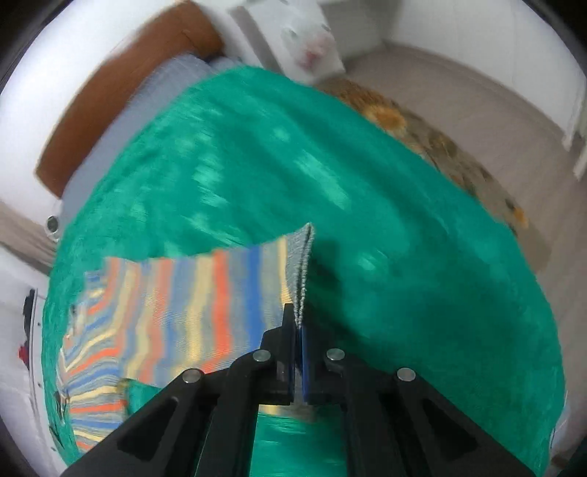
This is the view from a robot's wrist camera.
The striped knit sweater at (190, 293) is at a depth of 17.4 centimeters.
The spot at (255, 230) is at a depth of 17.2 centimeters.
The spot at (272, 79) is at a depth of 40.7 centimeters.
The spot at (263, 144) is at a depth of 22.5 centimeters.
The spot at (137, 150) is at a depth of 49.1 centimeters.
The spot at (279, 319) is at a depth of 13.6 centimeters.
